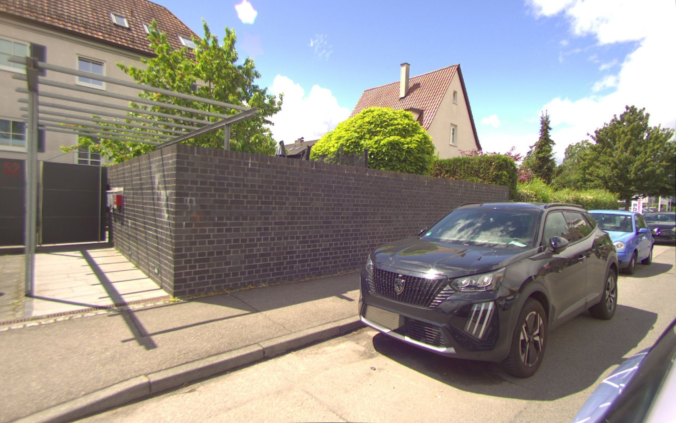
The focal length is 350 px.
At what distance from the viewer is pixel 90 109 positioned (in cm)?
614

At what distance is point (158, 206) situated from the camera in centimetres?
532

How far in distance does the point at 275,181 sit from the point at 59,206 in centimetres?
618

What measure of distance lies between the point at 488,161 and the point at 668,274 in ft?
17.9

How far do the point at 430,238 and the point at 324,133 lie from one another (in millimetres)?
7287

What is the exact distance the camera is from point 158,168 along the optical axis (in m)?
5.33

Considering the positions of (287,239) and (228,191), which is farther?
(287,239)

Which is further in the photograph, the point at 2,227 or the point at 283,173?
the point at 2,227

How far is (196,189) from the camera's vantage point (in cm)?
478

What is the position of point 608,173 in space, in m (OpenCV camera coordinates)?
(21.32, -2.49, 27.04)

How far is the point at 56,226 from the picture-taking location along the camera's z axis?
8228 mm

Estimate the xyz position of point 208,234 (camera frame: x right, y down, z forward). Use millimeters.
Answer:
(-1756, 370, 4920)

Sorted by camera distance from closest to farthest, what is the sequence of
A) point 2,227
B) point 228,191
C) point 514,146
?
1. point 228,191
2. point 2,227
3. point 514,146

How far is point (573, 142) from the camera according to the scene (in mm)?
79841

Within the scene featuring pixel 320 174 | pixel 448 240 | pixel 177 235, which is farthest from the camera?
pixel 320 174

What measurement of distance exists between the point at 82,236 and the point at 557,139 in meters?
22.6

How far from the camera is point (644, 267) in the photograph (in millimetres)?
8957

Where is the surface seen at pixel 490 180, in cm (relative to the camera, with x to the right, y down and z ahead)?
(530, -88, 1176)

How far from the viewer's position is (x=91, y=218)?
8795mm

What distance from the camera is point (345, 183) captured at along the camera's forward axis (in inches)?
259

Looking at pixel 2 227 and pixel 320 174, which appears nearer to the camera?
pixel 320 174

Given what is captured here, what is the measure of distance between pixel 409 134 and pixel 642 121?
92.7 feet

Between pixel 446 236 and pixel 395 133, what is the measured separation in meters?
5.94
